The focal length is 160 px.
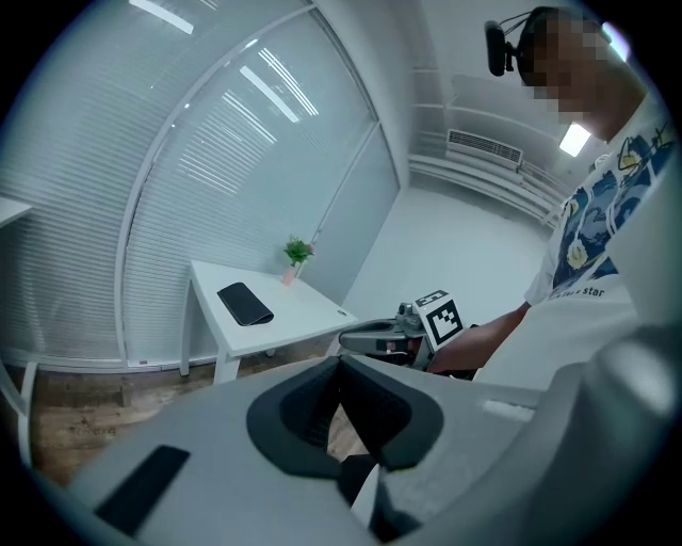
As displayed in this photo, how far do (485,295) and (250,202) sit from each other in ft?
8.767

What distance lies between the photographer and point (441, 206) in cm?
204.9

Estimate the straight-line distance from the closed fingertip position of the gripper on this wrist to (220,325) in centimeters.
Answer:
44.7

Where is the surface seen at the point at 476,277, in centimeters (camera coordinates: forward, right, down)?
(177.3, 180.6, 7.3)

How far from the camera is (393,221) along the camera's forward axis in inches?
87.65

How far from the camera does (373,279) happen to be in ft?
7.265

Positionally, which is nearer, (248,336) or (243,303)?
(248,336)

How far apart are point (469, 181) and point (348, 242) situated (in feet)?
6.131

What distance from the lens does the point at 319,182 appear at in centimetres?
107.7

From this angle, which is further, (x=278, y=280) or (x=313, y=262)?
(x=313, y=262)

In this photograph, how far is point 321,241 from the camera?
4.497ft

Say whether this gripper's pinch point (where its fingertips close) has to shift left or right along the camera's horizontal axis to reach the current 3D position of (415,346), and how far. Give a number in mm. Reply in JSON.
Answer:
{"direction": "right", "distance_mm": 104}

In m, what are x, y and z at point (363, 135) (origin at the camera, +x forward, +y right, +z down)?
(1.175, 0.202, -1.218)

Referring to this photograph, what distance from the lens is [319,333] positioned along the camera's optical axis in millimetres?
655

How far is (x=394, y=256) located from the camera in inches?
85.17

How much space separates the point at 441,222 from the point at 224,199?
245.3 cm

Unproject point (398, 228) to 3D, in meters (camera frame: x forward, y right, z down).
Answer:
(2.194, 0.814, -0.627)

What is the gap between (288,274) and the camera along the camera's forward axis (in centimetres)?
99.6

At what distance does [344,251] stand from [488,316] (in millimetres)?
2077

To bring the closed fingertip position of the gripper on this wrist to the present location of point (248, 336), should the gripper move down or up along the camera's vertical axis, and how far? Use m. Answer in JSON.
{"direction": "down", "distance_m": 0.130}

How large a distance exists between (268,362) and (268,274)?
0.816m

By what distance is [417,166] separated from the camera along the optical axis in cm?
197.6

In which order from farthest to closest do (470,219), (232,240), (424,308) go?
1. (470,219)
2. (232,240)
3. (424,308)

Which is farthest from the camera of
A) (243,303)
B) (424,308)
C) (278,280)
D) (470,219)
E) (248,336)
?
(470,219)

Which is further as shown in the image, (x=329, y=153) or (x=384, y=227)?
(x=384, y=227)

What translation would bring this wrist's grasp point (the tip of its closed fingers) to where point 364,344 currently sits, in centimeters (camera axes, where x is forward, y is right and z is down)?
(13.0, 2.9, 6.1)

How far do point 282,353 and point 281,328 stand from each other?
3.792 feet
